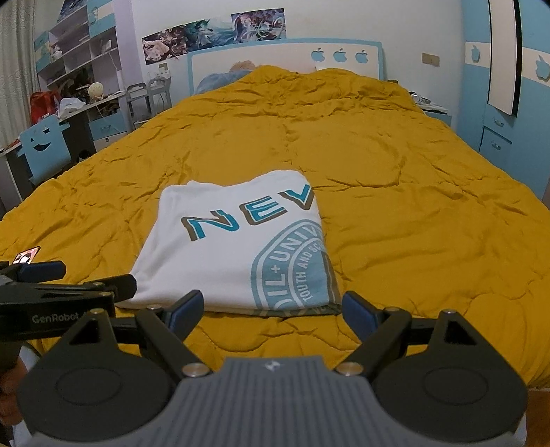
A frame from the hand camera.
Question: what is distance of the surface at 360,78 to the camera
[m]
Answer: Roughly 1.45 metres.

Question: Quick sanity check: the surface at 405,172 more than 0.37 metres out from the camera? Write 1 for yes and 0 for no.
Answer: 1

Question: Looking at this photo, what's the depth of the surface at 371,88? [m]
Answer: About 1.39 metres from the camera.

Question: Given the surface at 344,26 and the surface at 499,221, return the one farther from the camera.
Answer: My answer is the surface at 344,26.

